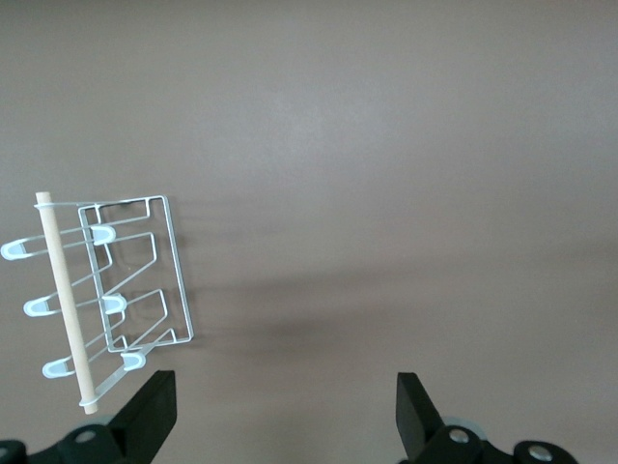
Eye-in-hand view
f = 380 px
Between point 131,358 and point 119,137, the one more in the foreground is point 131,358.
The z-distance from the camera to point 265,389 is 59 cm.
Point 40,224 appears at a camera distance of 56 cm.
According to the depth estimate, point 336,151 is 54 cm from the camera.
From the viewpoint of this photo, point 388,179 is 55 cm away.
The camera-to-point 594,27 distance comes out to 52 cm.
